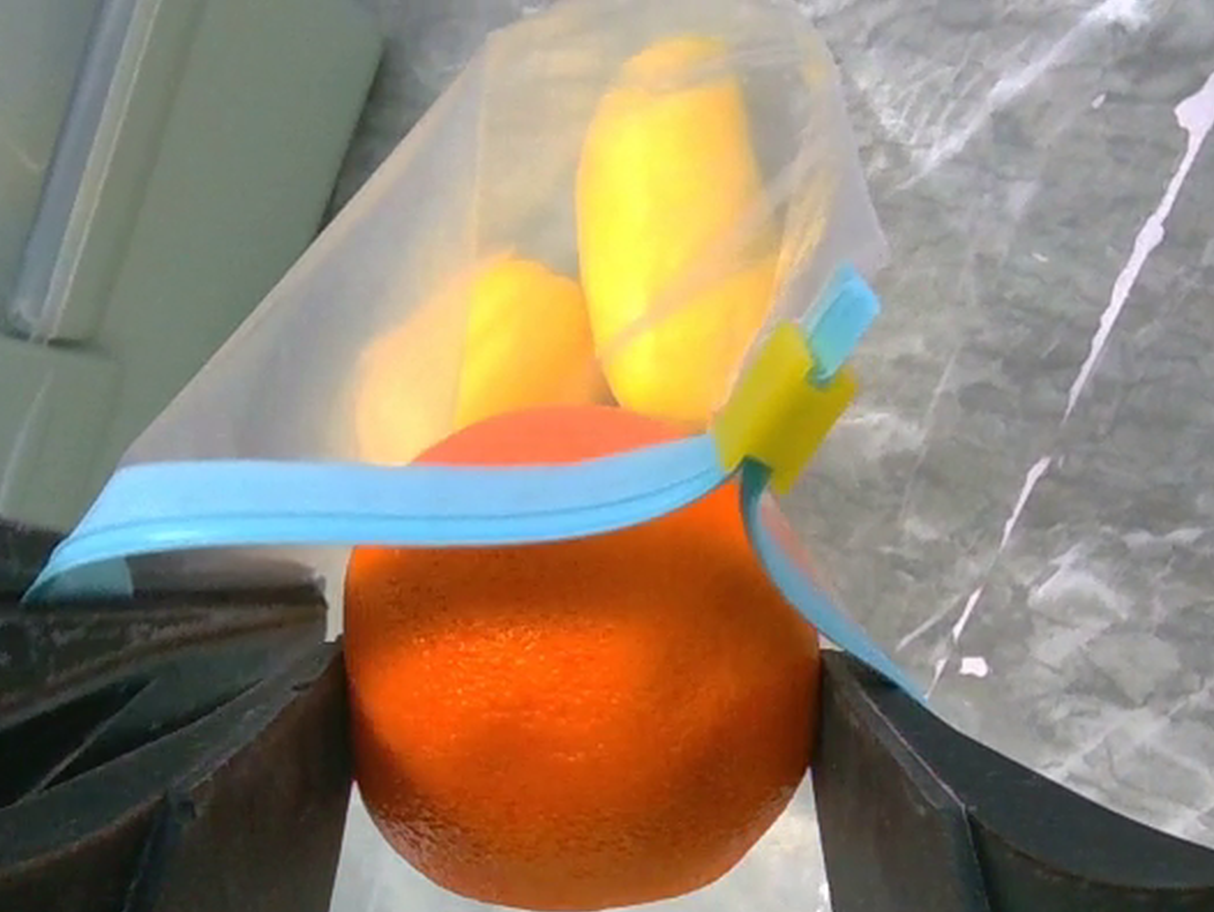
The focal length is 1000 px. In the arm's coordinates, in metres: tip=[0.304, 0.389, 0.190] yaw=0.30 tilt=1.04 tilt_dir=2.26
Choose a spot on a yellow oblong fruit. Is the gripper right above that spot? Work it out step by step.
Yellow oblong fruit: at (677, 255)
Where the gripper would land: (593, 670)
Gap right in the picture ≈ -0.063 m, ignoring height (the point only appears right of the landing spot because of the viewpoint)
Gap up in the picture ≈ 0.114 m
Picture right, in the arm's axes = (cos(yaw), sin(yaw)) = (cos(0.30), sin(0.30)) = (0.955, 0.296)
Picture up, in the arm's axes = (-sin(yaw), cos(yaw)) = (-0.296, 0.955)
Move = gap right × picture right + gap up × picture up = -0.063 × (0.955, 0.296) + 0.114 × (-0.296, 0.955) = (-0.094, 0.090) m
Goal = tip + move = (0.304, 0.389) + (-0.094, 0.090) = (0.210, 0.479) m
Distance to move = √((-0.094)² + 0.090²) = 0.130 m
Lined up (within 0.02 m)? 0.130 ≥ 0.02, so no
